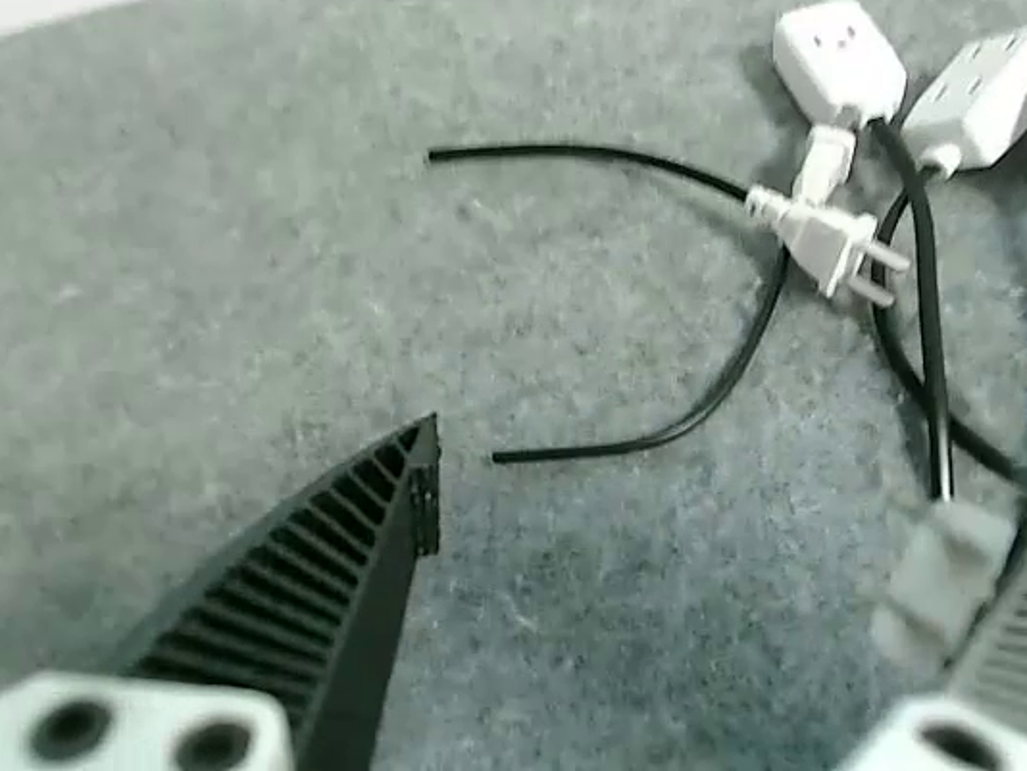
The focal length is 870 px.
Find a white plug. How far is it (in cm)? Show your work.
Location: (826, 241)
Edges: (815, 280), (834, 207)
Apparent size = √((834 − 815)² + (280 − 207)²) = 75 px
Real size ≈ 2.2 cm
Depth = focal length × real size / apparent size = 870 × 2.2 / 75 = 25.5 cm
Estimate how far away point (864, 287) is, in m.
0.25
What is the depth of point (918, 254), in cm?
24.7
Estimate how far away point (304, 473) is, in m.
0.26
